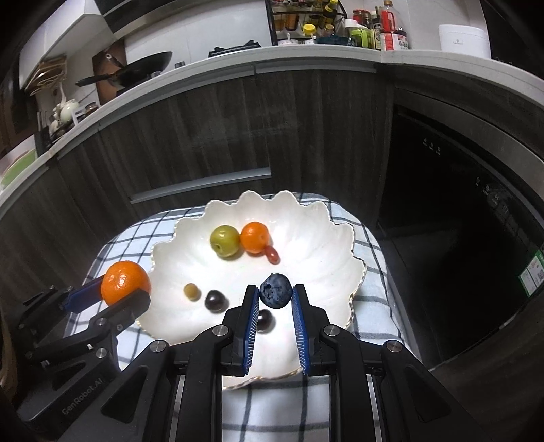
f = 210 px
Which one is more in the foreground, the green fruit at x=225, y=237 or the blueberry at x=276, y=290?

blueberry

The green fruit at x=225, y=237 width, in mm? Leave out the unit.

45

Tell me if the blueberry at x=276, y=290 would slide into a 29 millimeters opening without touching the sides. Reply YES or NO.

YES.

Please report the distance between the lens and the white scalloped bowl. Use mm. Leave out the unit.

291

